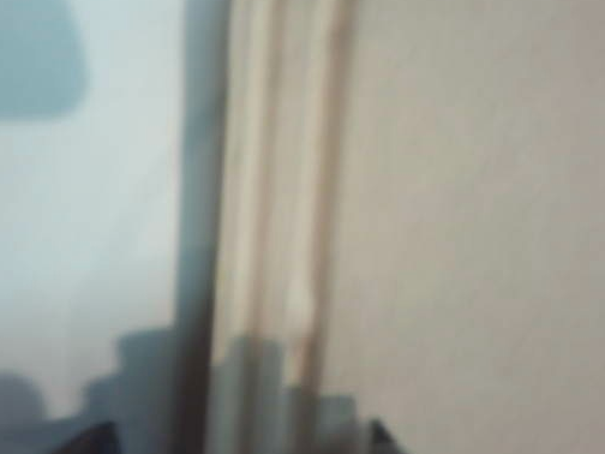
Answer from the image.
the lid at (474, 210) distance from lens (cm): 11.7
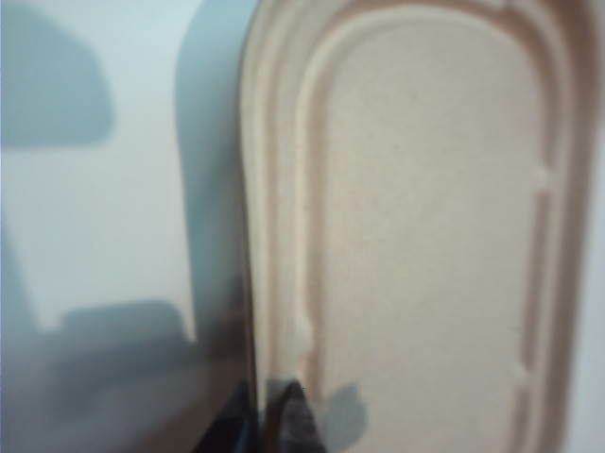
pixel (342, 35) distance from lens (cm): 12.0
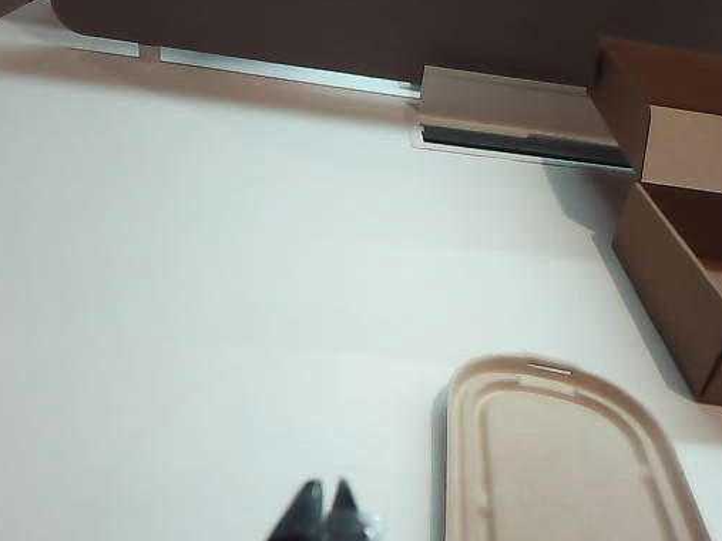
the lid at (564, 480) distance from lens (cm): 33.1
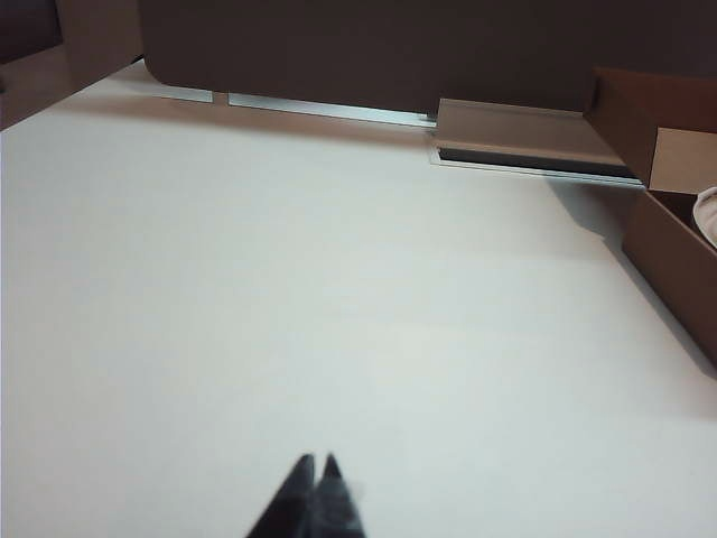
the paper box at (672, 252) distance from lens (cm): 41.5
